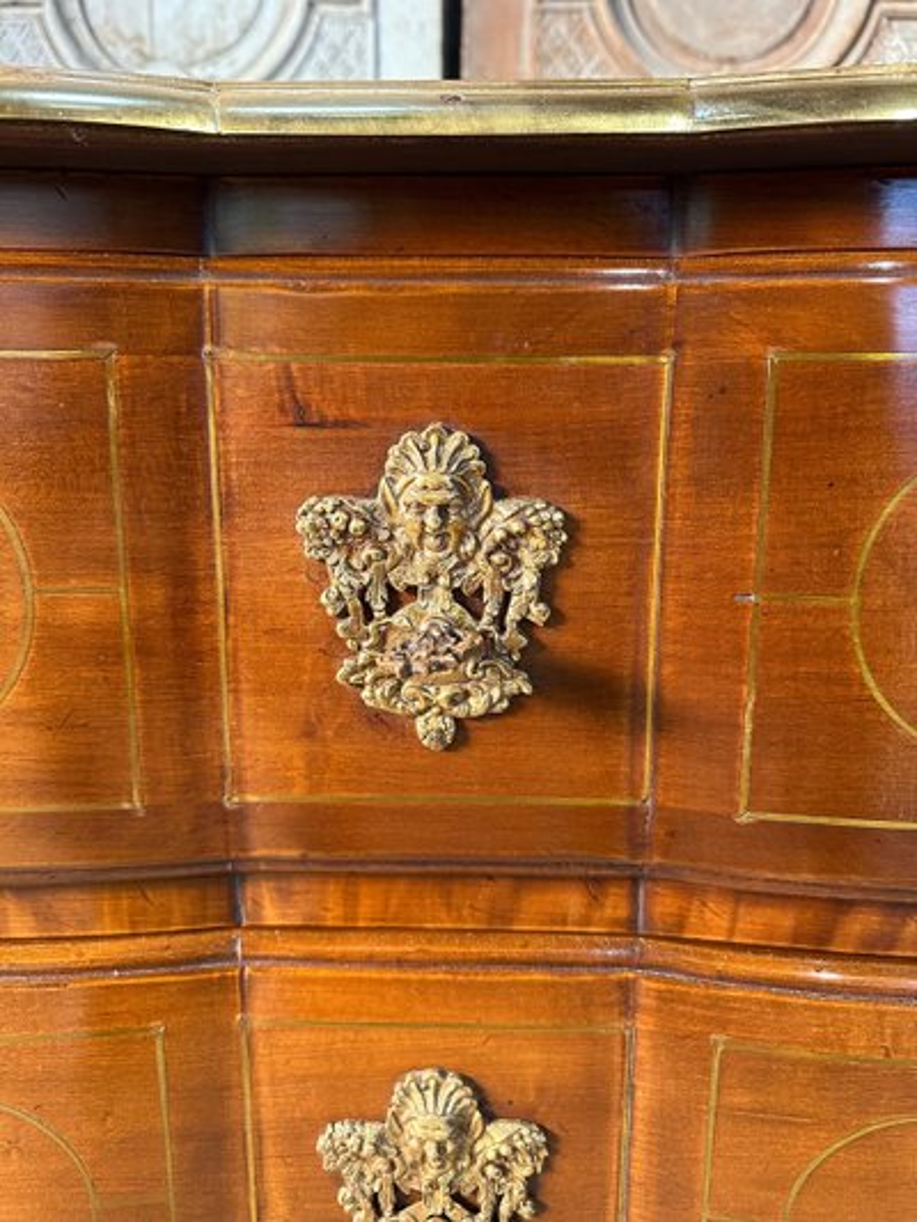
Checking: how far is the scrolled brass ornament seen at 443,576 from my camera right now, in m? 0.645
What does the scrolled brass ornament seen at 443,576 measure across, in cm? 9.2
